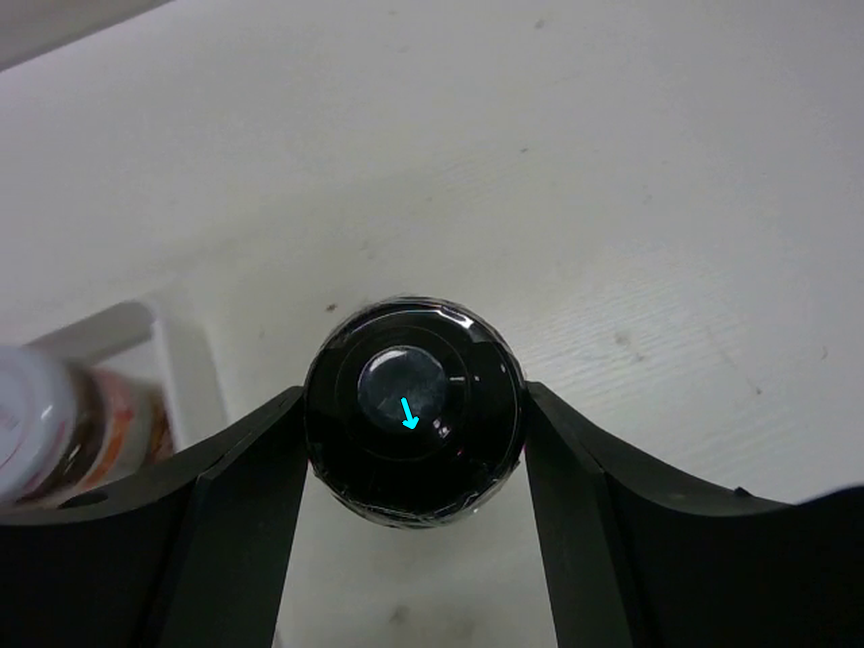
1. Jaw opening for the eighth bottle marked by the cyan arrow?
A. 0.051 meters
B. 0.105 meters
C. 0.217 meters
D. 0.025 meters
A. 0.051 meters
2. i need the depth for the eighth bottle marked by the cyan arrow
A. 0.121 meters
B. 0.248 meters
A. 0.121 meters
